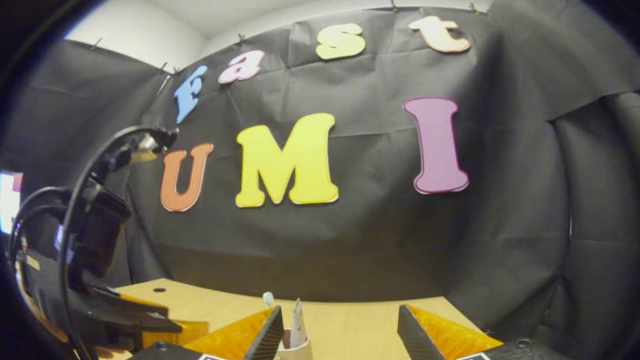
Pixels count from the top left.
Q: Taking depth into account, what's the distance between the surface at 263,261 and the surface at 280,156 (centimetres)?
A: 38.3 cm
Q: How much more distant from the viewpoint is the surface at 280,156 than the surface at 381,262 (centimetres)?
A: 14.1 cm
Q: Please report the distance between the lens and the surface at 263,261. Measure in centimetres.
A: 68.2 cm
Q: Find the distance between the surface at 363,229 and the camera. Measure in centimetres.
A: 61.7 cm
Q: Check which of the surface at 443,266 and the surface at 314,82 is farther from the camera.
A: the surface at 314,82
